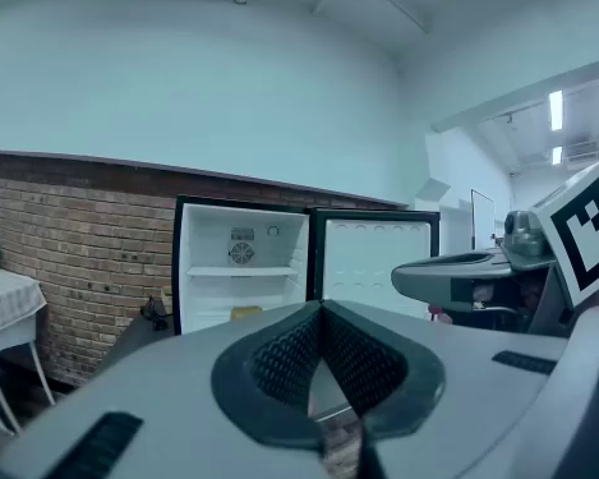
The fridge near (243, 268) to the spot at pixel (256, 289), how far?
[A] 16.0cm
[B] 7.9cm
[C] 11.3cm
[A] 16.0cm
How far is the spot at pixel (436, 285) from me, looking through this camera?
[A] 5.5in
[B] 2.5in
[A] 5.5in
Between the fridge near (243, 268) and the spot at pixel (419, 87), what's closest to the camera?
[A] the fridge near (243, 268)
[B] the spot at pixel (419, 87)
[A] the fridge near (243, 268)
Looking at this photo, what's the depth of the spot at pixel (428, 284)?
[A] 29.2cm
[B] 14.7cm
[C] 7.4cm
[B] 14.7cm
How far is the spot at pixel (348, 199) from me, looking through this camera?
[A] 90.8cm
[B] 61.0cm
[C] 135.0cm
[C] 135.0cm
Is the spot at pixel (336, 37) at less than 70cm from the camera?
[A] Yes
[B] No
[B] No
